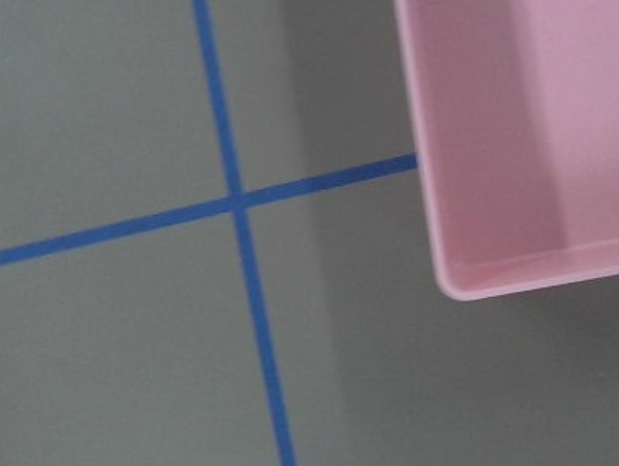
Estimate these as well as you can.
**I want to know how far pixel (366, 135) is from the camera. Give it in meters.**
About 0.465 m.

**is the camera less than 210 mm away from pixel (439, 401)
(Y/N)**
N.

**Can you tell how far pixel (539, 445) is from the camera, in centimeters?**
About 44.6 cm.

